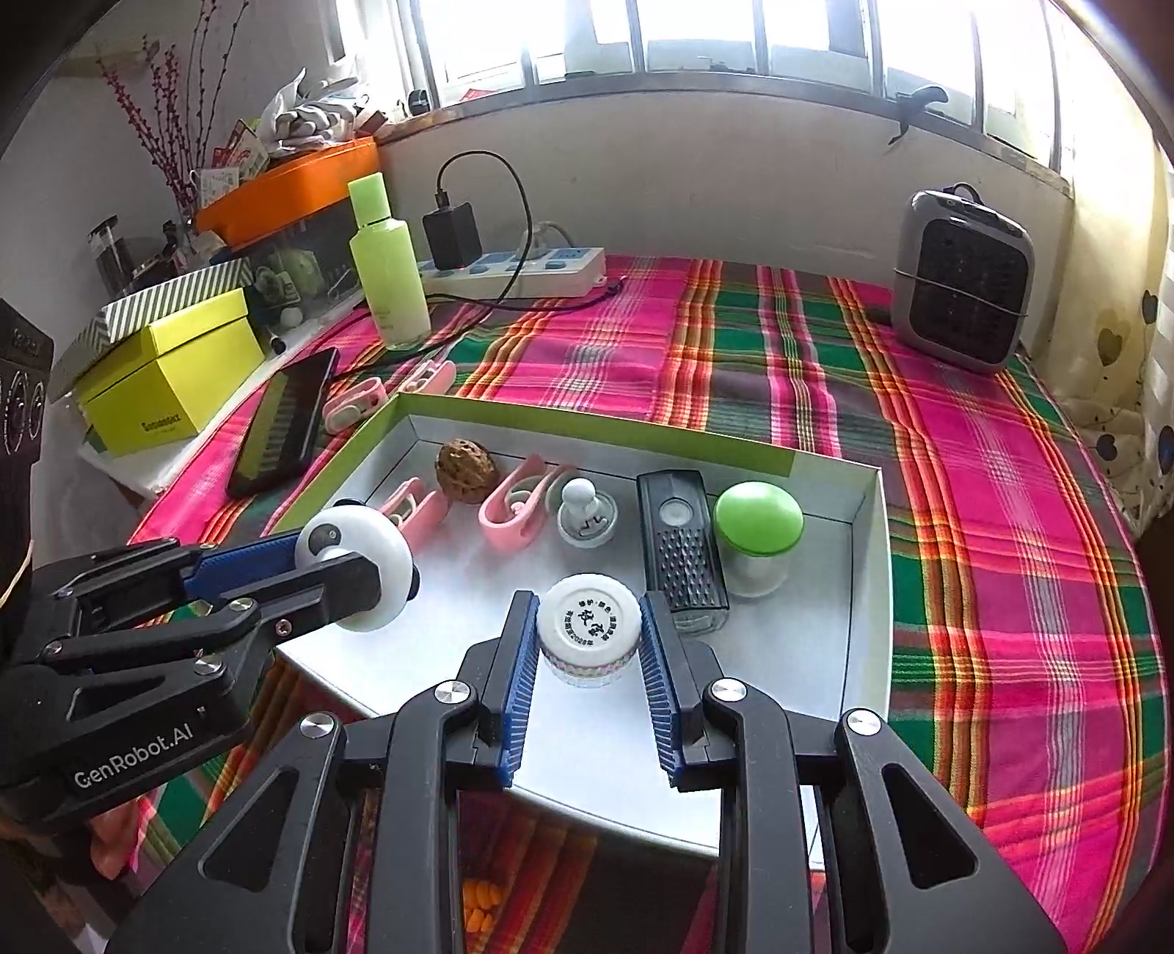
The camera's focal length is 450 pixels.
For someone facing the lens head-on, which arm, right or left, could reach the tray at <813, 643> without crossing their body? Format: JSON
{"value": "left"}

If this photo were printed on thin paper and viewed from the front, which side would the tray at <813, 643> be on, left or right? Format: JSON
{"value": "right"}

